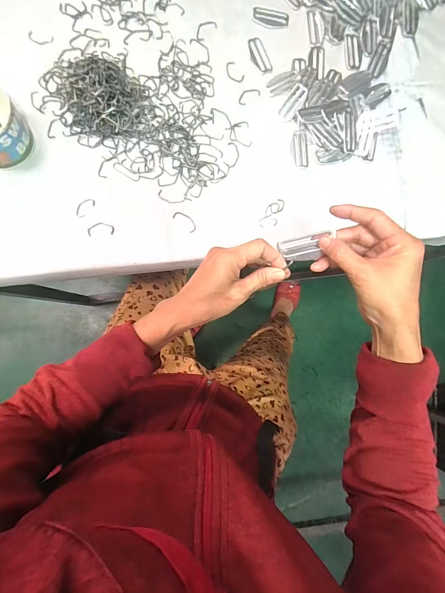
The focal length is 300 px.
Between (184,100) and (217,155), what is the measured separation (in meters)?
0.096

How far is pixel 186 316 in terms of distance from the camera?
0.298 metres

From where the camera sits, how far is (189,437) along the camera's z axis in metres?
0.287

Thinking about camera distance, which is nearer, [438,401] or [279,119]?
[279,119]

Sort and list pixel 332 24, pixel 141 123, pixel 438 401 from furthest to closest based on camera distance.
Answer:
pixel 438 401 → pixel 332 24 → pixel 141 123

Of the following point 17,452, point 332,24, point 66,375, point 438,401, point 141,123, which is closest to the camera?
point 17,452

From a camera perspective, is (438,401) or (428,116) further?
(438,401)

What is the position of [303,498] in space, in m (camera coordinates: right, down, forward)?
(0.319, 0.795, 1.182)

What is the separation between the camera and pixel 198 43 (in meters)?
0.461

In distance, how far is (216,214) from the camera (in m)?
0.449

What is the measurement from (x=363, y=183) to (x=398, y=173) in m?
0.062

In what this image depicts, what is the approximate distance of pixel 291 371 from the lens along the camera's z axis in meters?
1.272

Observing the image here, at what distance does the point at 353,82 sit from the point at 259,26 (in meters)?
0.173

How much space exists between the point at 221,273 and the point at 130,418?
0.222 meters

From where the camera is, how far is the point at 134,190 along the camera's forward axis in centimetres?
43.9

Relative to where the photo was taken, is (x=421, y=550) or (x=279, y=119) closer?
(x=421, y=550)

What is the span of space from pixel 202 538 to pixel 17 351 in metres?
1.164

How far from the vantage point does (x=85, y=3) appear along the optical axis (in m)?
0.448

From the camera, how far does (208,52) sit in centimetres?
46.2

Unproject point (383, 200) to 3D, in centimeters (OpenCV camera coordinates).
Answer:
(25.5, -15.2, 47.6)

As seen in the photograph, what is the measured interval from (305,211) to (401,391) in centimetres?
28.6

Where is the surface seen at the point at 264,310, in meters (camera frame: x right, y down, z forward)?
(0.177, 0.060, 1.255)

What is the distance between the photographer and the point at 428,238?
19.07 inches
